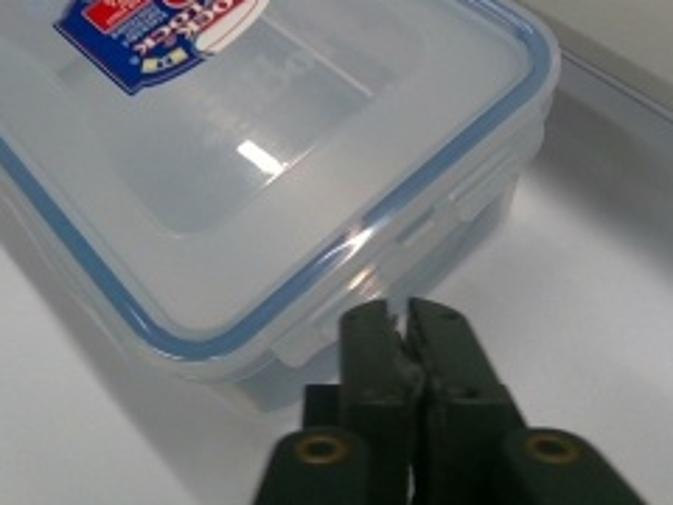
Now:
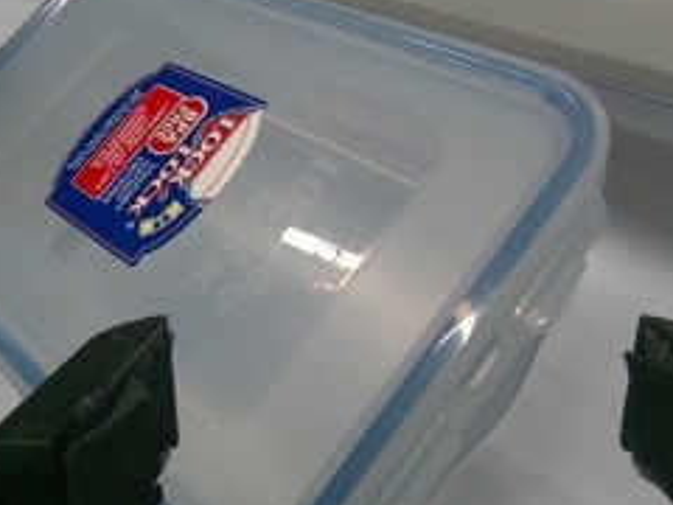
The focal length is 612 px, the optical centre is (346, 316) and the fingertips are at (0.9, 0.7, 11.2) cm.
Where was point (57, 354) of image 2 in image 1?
[51, 170]
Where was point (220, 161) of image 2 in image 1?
[227, 23]
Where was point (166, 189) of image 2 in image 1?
[174, 37]
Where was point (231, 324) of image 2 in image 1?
[208, 159]
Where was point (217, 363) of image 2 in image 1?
[190, 188]
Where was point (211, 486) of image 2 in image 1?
[165, 284]
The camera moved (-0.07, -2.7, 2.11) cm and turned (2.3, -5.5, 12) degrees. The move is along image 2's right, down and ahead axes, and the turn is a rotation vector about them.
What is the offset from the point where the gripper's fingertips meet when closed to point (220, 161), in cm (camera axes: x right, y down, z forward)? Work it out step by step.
Match in image 1: (227, 23)
Lens distortion: small
Corrected for the turn = (227, 23) rotated by (-2.3, 5.5, -12) degrees = (235, 81)
Disparity in y = 81 - 161 = -80 px
Pixels from centre = 81 - 316 = -235 px
Depth = (focal length * move down - pixels from centre * move ahead) / disparity = (612 * (-2.7) - (-235) * 2.11) / (-80) = (-1652.4 - (-495.85)) / (-80) = -1156.55 / (-80) = 14.5 cm
Right of the camera = (x - centre x) * depth / focal length = (220 - 346) * 14.5 / 612 = -3.0 cm
Down from the camera = (y - centre y) * depth / focal length = (161 - 316) * 14.5 / 612 = -3.7 cm
Offset = (right, down, depth) - fingertips = (-3.0, -3.7, 14.5) - (0.9, 0.7, 11.2) = (-3.9, -4.4, 3.3) cm
Is that point where the fingertips would close? no
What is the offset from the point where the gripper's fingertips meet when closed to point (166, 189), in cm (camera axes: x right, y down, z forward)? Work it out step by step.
Match in image 1: (174, 37)
Lens distortion: small
Corrected for the turn = (174, 37) rotated by (-2.3, 5.5, -12) degrees = (189, 107)
Disparity in y = 107 - 189 = -82 px
Pixels from centre = 107 - 316 = -209 px
Depth = (focal length * move down - pixels from centre * move ahead) / disparity = (612 * (-2.7) - (-209) * 2.11) / (-82) = (-1652.4 - (-440.99)) / (-82) = -1211.41 / (-82) = 14.8 cm
Right of the camera = (x - centre x) * depth / focal length = (166 - 346) * 14.8 / 612 = -4.4 cm
Down from the camera = (y - centre y) * depth / focal length = (189 - 316) * 14.8 / 612 = -3.1 cm
Offset = (right, down, depth) - fingertips = (-4.4, -3.1, 14.8) - (0.9, 0.7, 11.2) = (-5.3, -3.8, 3.6) cm
Is that point where the fingertips would close? no
